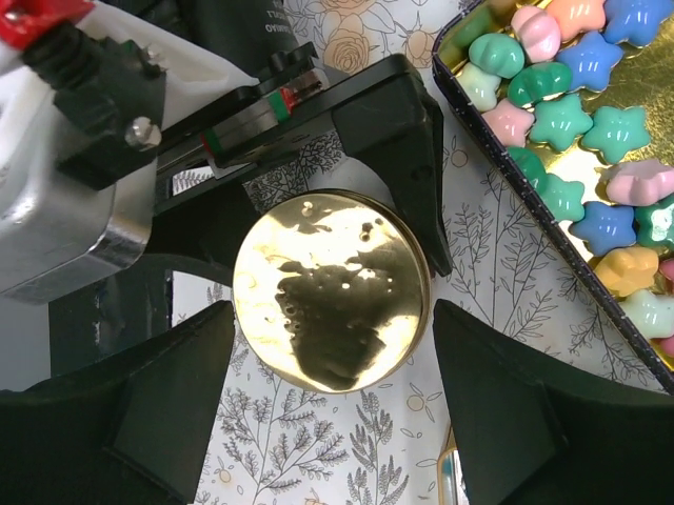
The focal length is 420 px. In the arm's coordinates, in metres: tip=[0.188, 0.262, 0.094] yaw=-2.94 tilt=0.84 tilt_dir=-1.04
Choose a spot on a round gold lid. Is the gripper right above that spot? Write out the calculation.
Round gold lid: pixel (331, 289)
Spot straight below the gripper: (345, 303)
Error right in the picture ≈ -0.006 m
Error up in the picture ≈ 0.005 m
Picture right, in the arm's axes = (cos(yaw), sin(yaw)) = (cos(-2.94), sin(-2.94)) = (-0.980, -0.200)
Picture up, in the arm's axes = (-sin(yaw), cos(yaw)) = (0.200, -0.980)
Move = error right * picture right + error up * picture up = -0.006 * (-0.980, -0.200) + 0.005 * (0.200, -0.980) = (0.007, -0.004) m
Target = tip + move = (0.188, 0.262) + (0.007, -0.004) = (0.195, 0.258) m
Length of the move = sqrt(0.007^2 + (-0.004)^2) = 0.008 m
Lined up (within 0.02 m)? 0.008 < 0.02, so yes
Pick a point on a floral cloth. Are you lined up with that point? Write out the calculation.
Floral cloth: pixel (289, 446)
Spot straight below the gripper: (345, 303)
Error right in the picture ≈ -0.061 m
Error up in the picture ≈ -0.109 m
Picture right, in the arm's axes = (cos(yaw), sin(yaw)) = (cos(-2.94), sin(-2.94)) = (-0.980, -0.200)
Picture up, in the arm's axes = (-sin(yaw), cos(yaw)) = (0.200, -0.980)
Move = error right * picture right + error up * picture up = -0.061 * (-0.980, -0.200) + (-0.109) * (0.200, -0.980) = (0.038, 0.119) m
Target = tip + move = (0.188, 0.262) + (0.038, 0.119) = (0.226, 0.381) m
Length of the move = sqrt(0.038^2 + 0.119^2) = 0.125 m
Lined up (within 0.02 m)? 0.125 >= 0.02, so no
